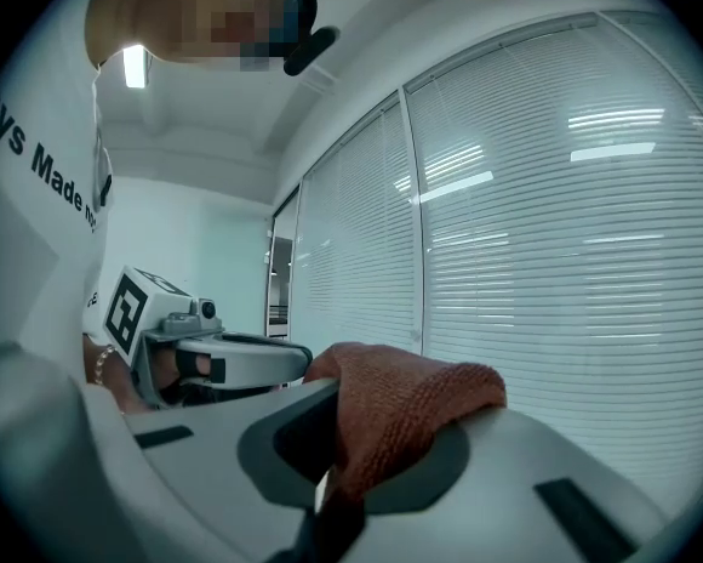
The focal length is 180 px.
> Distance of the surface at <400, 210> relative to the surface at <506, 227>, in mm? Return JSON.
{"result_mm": 385}
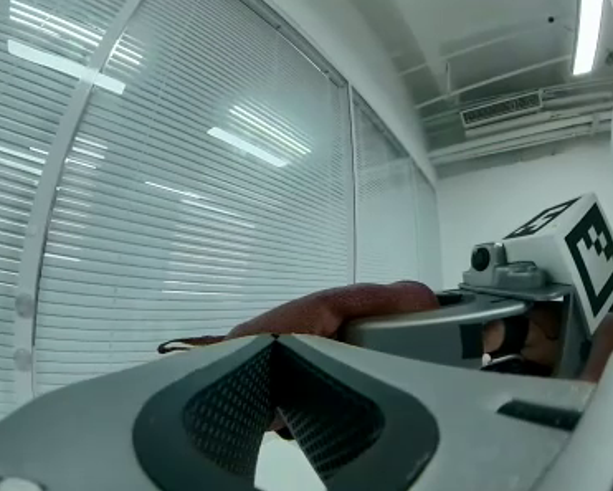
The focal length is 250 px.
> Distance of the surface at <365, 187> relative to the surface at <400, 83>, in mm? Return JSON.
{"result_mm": 1816}
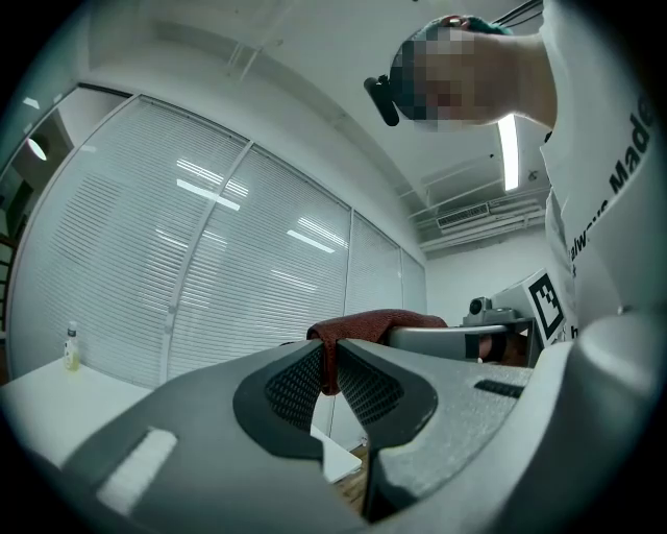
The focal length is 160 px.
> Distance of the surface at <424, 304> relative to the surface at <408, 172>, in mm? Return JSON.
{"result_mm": 2216}
